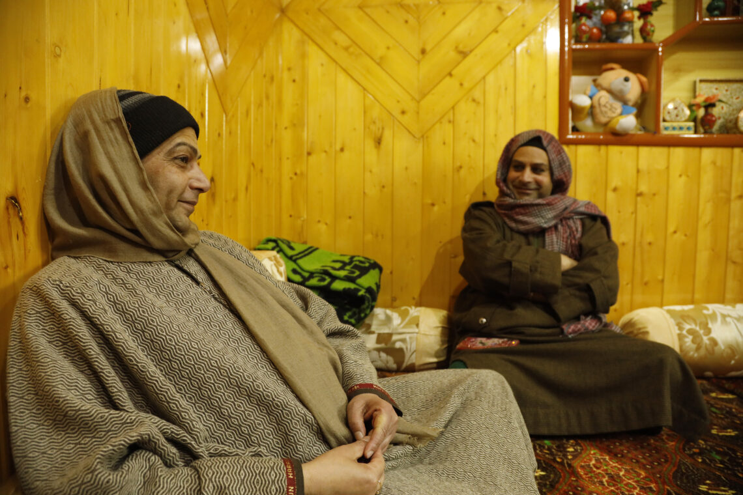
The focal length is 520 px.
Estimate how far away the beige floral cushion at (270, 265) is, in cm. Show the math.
Edge pixels: (257, 250), (286, 281)
True size ≈ 17.5 cm
Size in the image = √((286 − 257)² + (281 − 250)²) = 42 px
Depth = focal length × true size ÷ size in the image = 520 × 17.5 ÷ 42 = 216.7 cm
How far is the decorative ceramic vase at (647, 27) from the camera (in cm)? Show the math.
Edge pixels: (648, 16), (648, 42)
True size ≈ 13.9 cm
Size in the image = 42 − 16 = 26 px
Depth = focal length × true size ÷ size in the image = 520 × 13.9 ÷ 26 = 278.0 cm
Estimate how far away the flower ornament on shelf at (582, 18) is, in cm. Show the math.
Edge pixels: (587, 1), (587, 42)
True size ≈ 21.6 cm
Size in the image = 42 − 1 = 41 px
Depth = focal length × true size ÷ size in the image = 520 × 21.6 ÷ 41 = 274.0 cm
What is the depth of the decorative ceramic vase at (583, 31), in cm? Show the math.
Edge pixels: (585, 19), (580, 42)
True size ≈ 12.5 cm
Size in the image = √((585 − 580)² + (42 − 19)²) = 24 px
Depth = focal length × true size ÷ size in the image = 520 × 12.5 ÷ 24 = 270.8 cm
